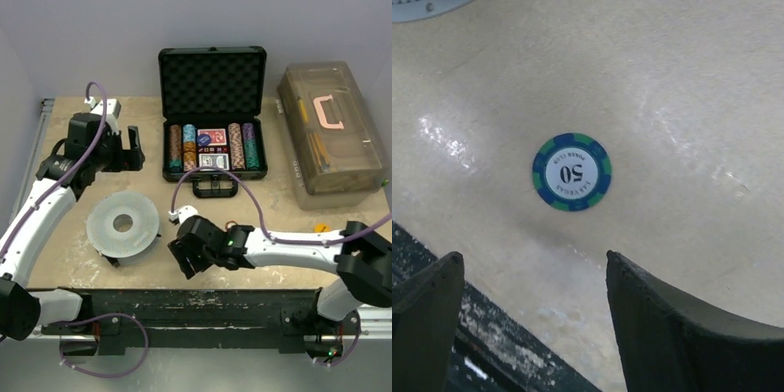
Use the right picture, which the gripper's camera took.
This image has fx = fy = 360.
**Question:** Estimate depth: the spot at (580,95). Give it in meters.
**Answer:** About 0.173m.

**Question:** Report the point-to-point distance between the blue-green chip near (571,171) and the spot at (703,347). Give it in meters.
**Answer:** About 0.126m.

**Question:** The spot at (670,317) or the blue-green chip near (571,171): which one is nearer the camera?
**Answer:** The spot at (670,317).

